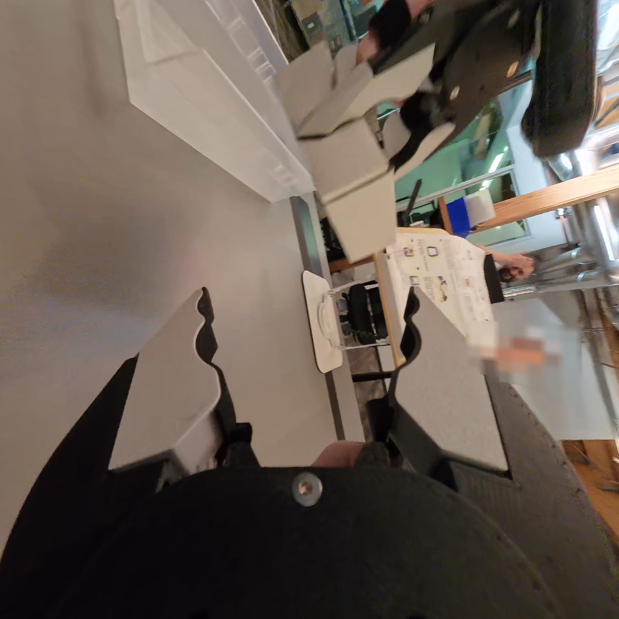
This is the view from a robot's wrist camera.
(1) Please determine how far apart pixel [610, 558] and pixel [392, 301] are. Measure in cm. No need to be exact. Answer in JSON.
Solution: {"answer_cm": 48}
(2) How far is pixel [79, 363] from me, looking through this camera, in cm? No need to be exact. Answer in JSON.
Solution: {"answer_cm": 18}
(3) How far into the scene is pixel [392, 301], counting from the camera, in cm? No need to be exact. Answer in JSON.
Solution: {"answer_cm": 51}
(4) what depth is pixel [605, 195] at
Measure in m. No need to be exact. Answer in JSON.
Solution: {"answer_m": 2.13}
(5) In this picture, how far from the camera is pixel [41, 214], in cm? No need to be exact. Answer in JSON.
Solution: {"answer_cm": 18}
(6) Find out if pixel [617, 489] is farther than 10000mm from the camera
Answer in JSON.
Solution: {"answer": false}
